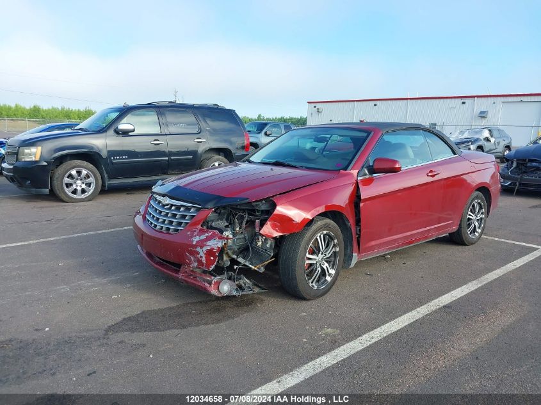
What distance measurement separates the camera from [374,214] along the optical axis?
177 inches

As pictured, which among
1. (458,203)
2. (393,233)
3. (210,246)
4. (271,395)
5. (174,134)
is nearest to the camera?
(271,395)

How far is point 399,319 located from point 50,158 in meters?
7.08

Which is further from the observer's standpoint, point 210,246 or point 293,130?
point 293,130

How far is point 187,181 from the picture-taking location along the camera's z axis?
445 centimetres

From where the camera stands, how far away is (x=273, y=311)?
12.9 feet

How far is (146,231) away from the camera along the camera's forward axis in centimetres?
417

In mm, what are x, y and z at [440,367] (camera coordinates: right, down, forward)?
(1167, 1137, 3078)

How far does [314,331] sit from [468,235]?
338 centimetres

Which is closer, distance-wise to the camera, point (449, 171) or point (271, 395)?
point (271, 395)

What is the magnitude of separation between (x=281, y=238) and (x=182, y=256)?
2.89ft

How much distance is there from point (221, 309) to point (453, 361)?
1.91 m

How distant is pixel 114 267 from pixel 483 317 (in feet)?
12.3

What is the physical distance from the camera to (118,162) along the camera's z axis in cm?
895

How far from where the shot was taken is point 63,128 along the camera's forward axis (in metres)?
10.8

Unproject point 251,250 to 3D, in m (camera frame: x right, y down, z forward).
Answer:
(-0.17, 0.42, 3.87)

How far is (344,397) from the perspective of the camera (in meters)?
2.74

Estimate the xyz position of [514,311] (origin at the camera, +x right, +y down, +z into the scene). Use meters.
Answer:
(2.18, 0.98, 3.99)

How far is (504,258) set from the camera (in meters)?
5.56

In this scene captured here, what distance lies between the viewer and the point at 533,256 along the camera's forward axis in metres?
5.67

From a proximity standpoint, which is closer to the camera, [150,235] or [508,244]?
[150,235]

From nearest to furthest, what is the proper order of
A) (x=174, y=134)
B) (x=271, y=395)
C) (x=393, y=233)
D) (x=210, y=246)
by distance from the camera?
(x=271, y=395) → (x=210, y=246) → (x=393, y=233) → (x=174, y=134)

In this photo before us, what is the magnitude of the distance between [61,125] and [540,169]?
11.7 meters
